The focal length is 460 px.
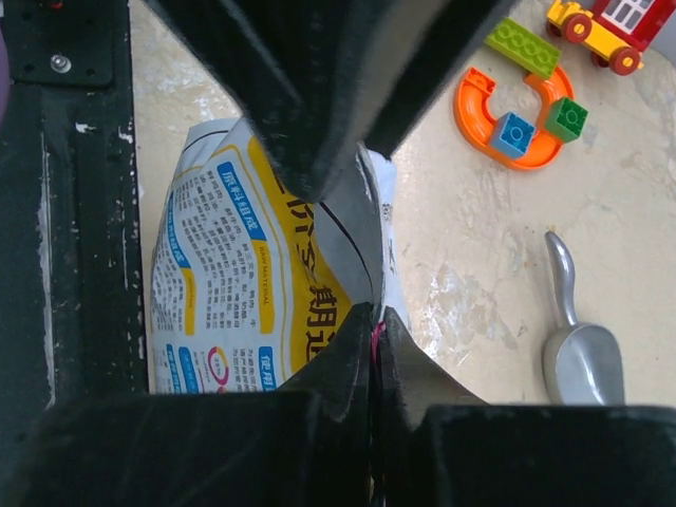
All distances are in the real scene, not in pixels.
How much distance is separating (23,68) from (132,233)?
14.5cm

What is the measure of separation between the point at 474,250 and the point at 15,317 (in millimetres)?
384

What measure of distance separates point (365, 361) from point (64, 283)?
1.118 feet

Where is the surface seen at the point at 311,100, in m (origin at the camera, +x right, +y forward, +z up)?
(-0.004, 0.081, 0.027)

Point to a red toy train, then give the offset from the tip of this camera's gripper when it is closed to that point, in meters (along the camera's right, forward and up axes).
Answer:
(616,26), offset (0.276, 0.300, 0.263)

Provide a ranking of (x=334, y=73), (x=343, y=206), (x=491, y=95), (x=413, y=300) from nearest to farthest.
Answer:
(x=334, y=73) → (x=343, y=206) → (x=413, y=300) → (x=491, y=95)

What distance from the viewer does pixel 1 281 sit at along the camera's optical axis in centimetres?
35.4

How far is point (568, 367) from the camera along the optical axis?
43.1 cm

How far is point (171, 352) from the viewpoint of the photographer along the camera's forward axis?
0.827 feet

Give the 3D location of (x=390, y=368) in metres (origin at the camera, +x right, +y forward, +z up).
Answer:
(0.011, 0.092, -0.023)

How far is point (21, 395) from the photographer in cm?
35.1

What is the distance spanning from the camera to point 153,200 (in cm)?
38.7

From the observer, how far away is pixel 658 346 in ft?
1.591

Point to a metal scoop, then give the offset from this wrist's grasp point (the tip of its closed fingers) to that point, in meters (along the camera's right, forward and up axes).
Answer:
(581, 354), offset (0.230, 0.284, -0.072)

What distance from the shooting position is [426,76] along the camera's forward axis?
0.096 m

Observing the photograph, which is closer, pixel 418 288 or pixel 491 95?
pixel 418 288

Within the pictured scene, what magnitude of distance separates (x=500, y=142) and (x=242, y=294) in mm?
314

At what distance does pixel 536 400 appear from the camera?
44.6 centimetres

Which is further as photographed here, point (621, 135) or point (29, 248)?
point (621, 135)
